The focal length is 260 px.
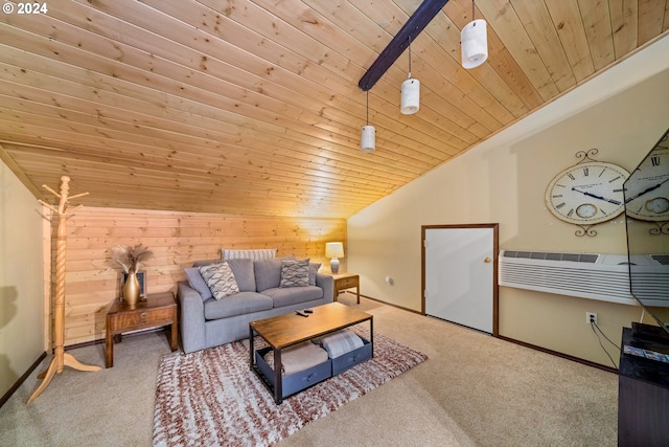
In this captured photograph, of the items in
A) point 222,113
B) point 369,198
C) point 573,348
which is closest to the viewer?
point 222,113

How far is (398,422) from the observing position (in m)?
1.68

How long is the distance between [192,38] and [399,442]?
2636 millimetres

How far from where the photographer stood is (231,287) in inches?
118

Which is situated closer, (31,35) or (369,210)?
(31,35)

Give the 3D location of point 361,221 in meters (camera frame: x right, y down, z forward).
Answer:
(0.50, -0.04, 4.85)

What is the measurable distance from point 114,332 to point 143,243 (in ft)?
3.65

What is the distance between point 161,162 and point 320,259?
3.05 m

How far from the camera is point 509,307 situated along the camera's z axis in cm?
292

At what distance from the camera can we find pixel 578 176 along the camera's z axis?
2.48 m

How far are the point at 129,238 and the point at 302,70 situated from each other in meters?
2.78

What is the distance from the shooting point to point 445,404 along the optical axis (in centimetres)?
185

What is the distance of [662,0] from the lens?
1.76 meters

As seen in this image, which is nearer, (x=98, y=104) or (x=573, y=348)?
(x=98, y=104)

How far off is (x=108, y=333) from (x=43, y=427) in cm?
77

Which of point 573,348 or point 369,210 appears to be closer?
point 573,348

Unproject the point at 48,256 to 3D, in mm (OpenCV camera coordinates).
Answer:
(-2903, 340, 2611)

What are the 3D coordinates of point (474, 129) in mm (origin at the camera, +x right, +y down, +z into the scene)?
(1571, -1059, 2895)

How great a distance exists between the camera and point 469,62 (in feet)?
4.40

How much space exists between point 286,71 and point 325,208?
273cm

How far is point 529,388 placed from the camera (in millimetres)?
2041

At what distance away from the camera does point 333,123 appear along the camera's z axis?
2.40 m

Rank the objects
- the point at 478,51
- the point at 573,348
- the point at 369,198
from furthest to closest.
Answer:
the point at 369,198 > the point at 573,348 > the point at 478,51
